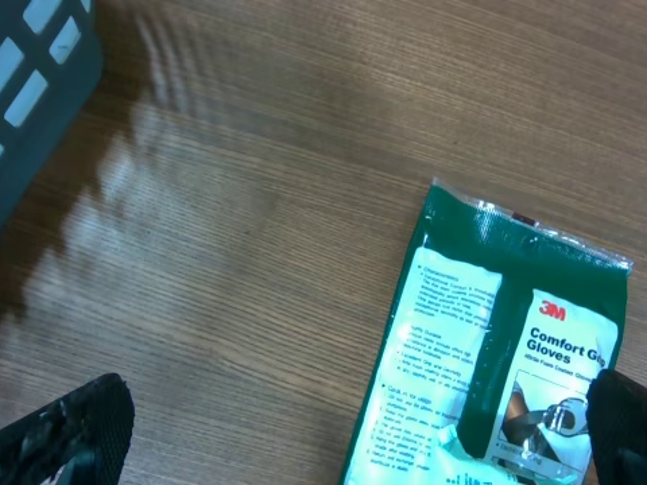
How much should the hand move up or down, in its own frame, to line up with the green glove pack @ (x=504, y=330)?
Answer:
It's 76 millimetres down.
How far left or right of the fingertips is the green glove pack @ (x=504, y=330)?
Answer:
Approximately 79 millimetres to the right.
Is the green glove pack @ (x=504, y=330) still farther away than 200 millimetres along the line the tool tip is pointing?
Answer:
No.
